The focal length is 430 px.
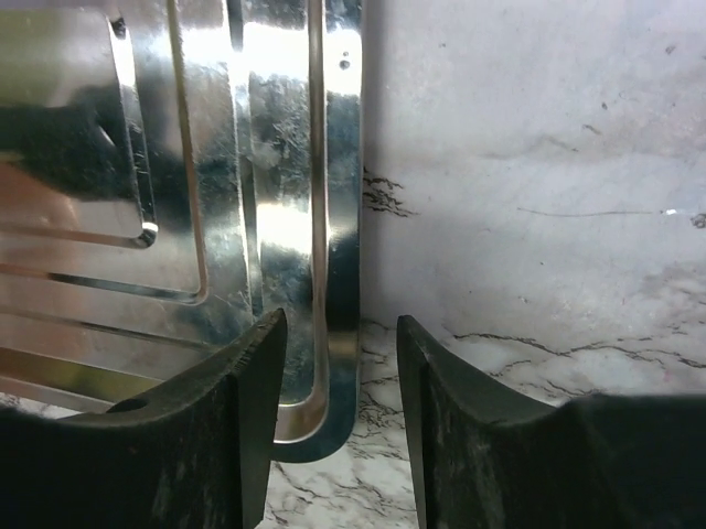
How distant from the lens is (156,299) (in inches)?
7.12

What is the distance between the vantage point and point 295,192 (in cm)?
14.6

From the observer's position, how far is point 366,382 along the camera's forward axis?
6.56 inches

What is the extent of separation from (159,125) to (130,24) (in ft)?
0.105

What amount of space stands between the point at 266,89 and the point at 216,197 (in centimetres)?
4.2

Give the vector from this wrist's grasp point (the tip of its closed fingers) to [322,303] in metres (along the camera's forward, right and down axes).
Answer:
(0.008, -0.006, -0.006)

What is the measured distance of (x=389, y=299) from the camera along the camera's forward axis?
0.151 m

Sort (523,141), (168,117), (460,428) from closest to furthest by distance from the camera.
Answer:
(460,428)
(523,141)
(168,117)

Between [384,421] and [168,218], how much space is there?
4.54 inches

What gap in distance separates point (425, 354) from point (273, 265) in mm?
76

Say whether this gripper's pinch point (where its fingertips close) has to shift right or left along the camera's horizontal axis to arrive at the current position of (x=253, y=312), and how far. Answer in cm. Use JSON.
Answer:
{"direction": "left", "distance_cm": 3.5}

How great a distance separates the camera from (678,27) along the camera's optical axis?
0.104 metres

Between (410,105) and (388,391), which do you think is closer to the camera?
(410,105)

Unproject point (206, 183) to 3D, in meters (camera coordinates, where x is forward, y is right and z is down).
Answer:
(0.154, -0.053, -0.030)

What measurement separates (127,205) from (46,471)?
14.7 centimetres

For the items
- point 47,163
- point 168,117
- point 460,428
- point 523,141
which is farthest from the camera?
point 47,163

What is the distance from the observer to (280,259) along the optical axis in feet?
0.515

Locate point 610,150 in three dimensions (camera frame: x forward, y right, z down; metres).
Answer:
(0.117, 0.069, -0.032)

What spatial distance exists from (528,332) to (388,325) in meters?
0.047

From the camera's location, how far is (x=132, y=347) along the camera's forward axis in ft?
0.641

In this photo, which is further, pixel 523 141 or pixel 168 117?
pixel 168 117

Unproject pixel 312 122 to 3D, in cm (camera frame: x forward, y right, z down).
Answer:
(13.6, -1.4, -4.6)

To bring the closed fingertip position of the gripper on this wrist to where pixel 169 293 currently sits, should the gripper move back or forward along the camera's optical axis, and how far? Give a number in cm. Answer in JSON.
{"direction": "forward", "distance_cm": 2.9}

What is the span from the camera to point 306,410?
0.586ft

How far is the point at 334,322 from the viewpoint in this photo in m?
0.155

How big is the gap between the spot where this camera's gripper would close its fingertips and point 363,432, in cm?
5.6

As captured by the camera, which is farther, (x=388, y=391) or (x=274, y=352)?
(x=388, y=391)
